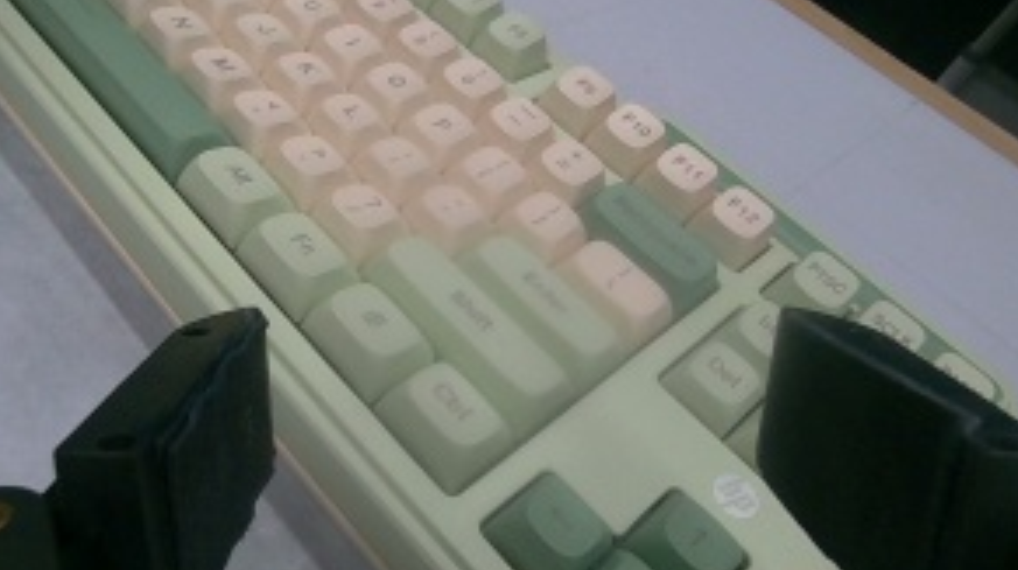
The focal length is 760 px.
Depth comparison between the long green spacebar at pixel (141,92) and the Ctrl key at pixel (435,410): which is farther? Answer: long green spacebar
